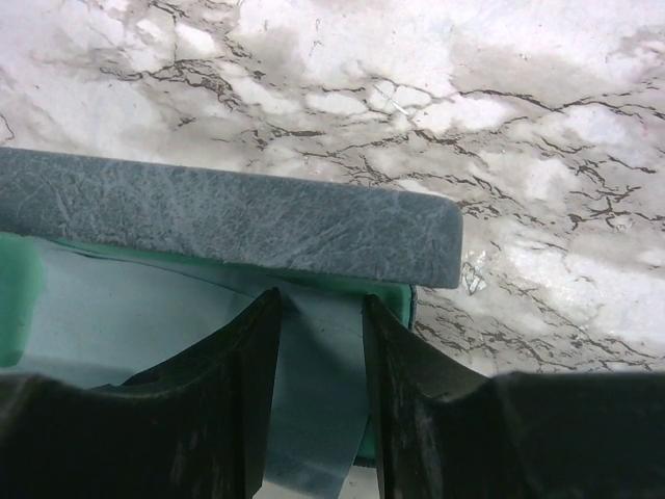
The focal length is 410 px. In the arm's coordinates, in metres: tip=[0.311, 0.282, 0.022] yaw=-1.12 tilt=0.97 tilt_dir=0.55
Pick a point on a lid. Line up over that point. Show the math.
Lid: pixel (229, 213)
Spot straight below the gripper: (321, 305)
Gap right in the picture ≈ 0.000 m
Gap up in the picture ≈ 0.020 m
Picture right, in the arm's axes = (cos(yaw), sin(yaw)) = (cos(-1.12), sin(-1.12)) = (0.436, -0.900)
Picture up, in the arm's axes = (-sin(yaw), cos(yaw)) = (0.900, 0.436)
Move = gap right · picture right + gap up · picture up = 0.000 · (0.436, -0.900) + 0.020 · (0.900, 0.436) = (0.018, 0.009) m
Goal = tip + move = (0.311, 0.282) + (0.018, 0.009) = (0.329, 0.291) m
Length of the move = √(0.018² + 0.009²) = 0.02012 m
Lined up before the move (within 0.02 m)? 0.02012 ≥ 0.02, so no
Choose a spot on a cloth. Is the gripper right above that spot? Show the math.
Cloth: pixel (317, 405)
Spot straight below the gripper: (321, 305)
Gap right in the picture ≈ -0.002 m
Gap up in the picture ≈ -0.036 m
Picture right, in the arm's axes = (cos(yaw), sin(yaw)) = (cos(-1.12), sin(-1.12)) = (0.436, -0.900)
Picture up, in the arm's axes = (-sin(yaw), cos(yaw)) = (0.900, 0.436)
Move = gap right · picture right + gap up · picture up = -0.002 · (0.436, -0.900) + (-0.036) · (0.900, 0.436) = (-0.033, -0.014) m
Goal = tip + move = (0.311, 0.282) + (-0.033, -0.014) = (0.278, 0.268) m
Length of the move = √((-0.033)² + (-0.014)²) = 0.036 m
Lined up (within 0.02 m)? 0.036 ≥ 0.02, so no
